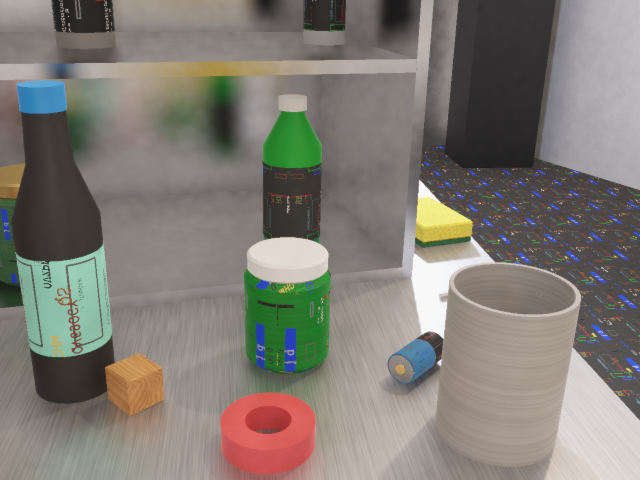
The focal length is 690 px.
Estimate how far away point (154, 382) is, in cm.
51.1
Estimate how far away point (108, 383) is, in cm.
51.4
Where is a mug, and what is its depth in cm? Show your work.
Pixel: (505, 361)
Edge pixels: (484, 462), (519, 264)
Size in the image = √((519 - 484)² + (462 - 264)²) = 201 px
True size ≈ 13.9 cm
Distance from the camera = focal length × true size / size in the image = 690 × 13.9 / 201 = 47.7 cm
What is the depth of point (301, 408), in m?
0.485
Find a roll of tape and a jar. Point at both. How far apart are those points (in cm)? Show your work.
Roll of tape: pixel (268, 447), depth ≈ 44.5 cm
Jar: pixel (287, 304), depth ≈ 53.3 cm
Difference in the image plane ≈ 8.4 cm
Depth difference = 53.3 - 44.5 = 8.8 cm
Distance = √(difference in the image plane² + depth difference²) = √(8.4² + 8.8²) = 12.2 cm
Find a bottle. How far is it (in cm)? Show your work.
Pixel: (60, 255)
Edge pixels: (36, 81), (82, 401)
Size in the image = √((82 - 36)² + (401 - 81)²) = 323 px
True size ≈ 23.4 cm
Distance from the camera = focal length × true size / size in the image = 690 × 23.4 / 323 = 50.0 cm
